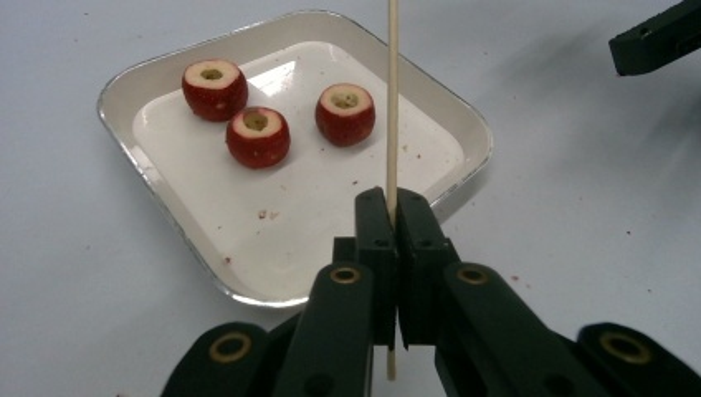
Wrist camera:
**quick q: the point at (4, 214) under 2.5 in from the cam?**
no

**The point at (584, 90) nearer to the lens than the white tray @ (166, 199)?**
no

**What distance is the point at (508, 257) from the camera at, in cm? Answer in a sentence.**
The point at (508, 257) sits 16.2 cm from the camera.

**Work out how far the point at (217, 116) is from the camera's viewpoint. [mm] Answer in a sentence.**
In this image, the depth of the point at (217, 116) is roughly 177 mm.

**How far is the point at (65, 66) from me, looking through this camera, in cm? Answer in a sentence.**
The range from the camera to the point at (65, 66) is 19.7 cm.

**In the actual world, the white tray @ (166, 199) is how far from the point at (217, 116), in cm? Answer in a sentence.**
The white tray @ (166, 199) and the point at (217, 116) sit about 5.1 cm from each other.

